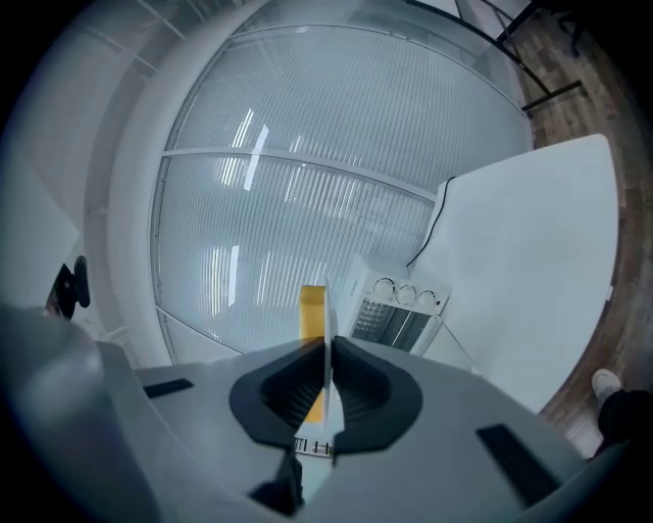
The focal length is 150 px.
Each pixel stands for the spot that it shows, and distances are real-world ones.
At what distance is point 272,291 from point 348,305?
1.333ft

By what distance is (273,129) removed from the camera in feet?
1.762

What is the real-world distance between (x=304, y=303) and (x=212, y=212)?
80.0 cm

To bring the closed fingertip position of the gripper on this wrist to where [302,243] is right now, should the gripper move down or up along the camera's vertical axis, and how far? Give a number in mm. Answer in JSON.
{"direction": "up", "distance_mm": 122}

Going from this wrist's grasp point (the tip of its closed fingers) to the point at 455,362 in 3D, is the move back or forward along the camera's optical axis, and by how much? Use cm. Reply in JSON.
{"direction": "forward", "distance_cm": 16.0}

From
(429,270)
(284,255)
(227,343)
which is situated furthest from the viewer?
(227,343)

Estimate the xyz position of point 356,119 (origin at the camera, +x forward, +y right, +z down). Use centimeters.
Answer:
(51.0, 11.8, -59.5)

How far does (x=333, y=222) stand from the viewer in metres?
0.609

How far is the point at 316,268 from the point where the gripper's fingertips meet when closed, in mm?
548

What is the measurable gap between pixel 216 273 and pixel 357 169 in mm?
825

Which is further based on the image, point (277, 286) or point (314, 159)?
point (277, 286)

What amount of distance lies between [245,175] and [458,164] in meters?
0.971

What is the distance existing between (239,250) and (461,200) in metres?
0.916

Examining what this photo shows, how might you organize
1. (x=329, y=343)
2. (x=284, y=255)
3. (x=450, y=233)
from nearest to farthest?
(x=329, y=343), (x=450, y=233), (x=284, y=255)

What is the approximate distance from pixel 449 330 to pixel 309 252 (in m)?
0.555

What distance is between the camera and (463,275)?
0.343 meters

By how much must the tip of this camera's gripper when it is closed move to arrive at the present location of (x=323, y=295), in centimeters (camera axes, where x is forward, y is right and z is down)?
(0.5, 0.4, -2.7)

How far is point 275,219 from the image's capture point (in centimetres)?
61.9

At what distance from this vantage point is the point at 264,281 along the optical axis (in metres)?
0.681

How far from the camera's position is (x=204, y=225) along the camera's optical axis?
0.646m

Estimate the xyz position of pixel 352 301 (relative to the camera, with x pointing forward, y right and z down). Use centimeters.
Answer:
(40.2, 6.4, 11.2)

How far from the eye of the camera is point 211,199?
2.023 feet

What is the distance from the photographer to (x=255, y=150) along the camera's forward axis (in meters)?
0.558

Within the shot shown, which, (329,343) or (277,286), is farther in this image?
(277,286)

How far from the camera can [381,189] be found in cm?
57.6

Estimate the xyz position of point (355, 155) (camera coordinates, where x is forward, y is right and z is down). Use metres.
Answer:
(0.547, 0.109, -0.420)

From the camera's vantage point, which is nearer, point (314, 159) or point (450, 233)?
point (450, 233)
